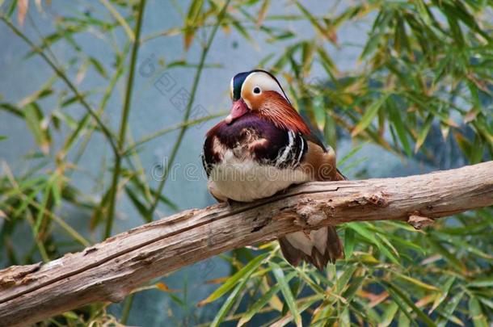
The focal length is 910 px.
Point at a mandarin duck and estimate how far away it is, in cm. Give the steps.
Position in the image: (270, 158)
Edges: (231, 79), (323, 268)
Size in pixels = √((323 − 231)² + (268 − 79)²) = 210 px
Real size ≈ 28.0 cm
Depth = focal length × real size ÷ size in pixels = 910 × 28.0 ÷ 210 = 121.3 cm
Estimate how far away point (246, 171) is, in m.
1.178
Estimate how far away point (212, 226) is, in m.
1.228
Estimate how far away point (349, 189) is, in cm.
117.4
